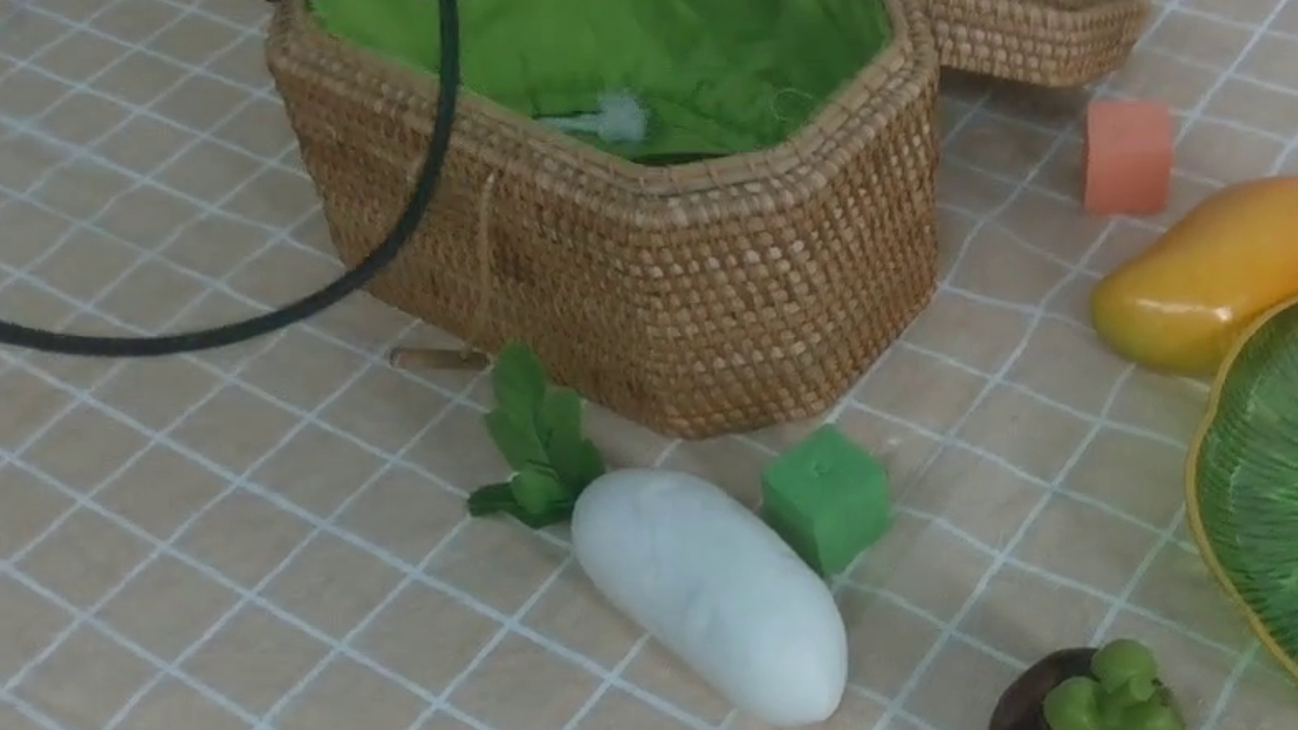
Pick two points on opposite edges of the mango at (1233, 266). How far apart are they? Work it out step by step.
True size ~ 5.3 cm
Opposite edges: (1194, 208), (1264, 313)
Apparent size = sqrt((1264 - 1194)**2 + (313 - 208)**2) = 126 px
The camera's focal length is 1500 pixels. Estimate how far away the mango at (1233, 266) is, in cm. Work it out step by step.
Distance from the camera = focal length * true size / apparent size = 1500 * 5.3 / 126 = 63.1 cm
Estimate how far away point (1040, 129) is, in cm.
72.3
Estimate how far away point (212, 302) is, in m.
0.694
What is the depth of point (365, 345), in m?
0.667
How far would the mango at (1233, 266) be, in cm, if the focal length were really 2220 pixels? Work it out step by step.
Distance from the camera = focal length * true size / apparent size = 2220 * 5.3 / 126 = 93.4 cm
